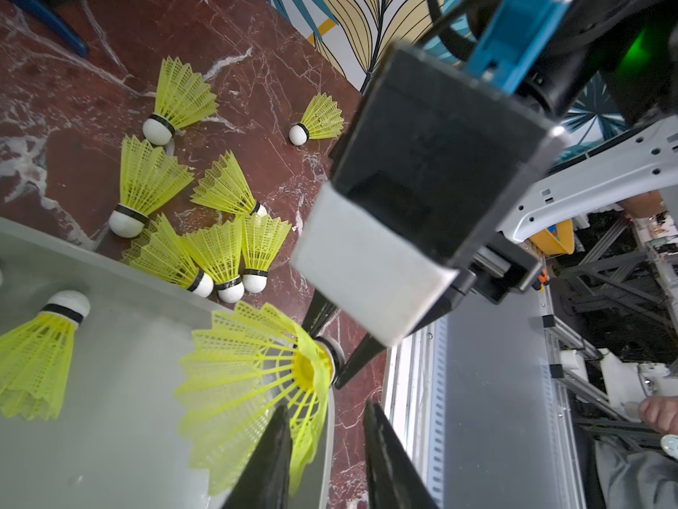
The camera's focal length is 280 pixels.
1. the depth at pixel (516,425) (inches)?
22.0
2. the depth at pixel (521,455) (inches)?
21.3
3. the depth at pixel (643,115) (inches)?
5.5
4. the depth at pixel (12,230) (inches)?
6.7
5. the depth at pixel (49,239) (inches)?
7.1
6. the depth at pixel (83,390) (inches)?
8.3
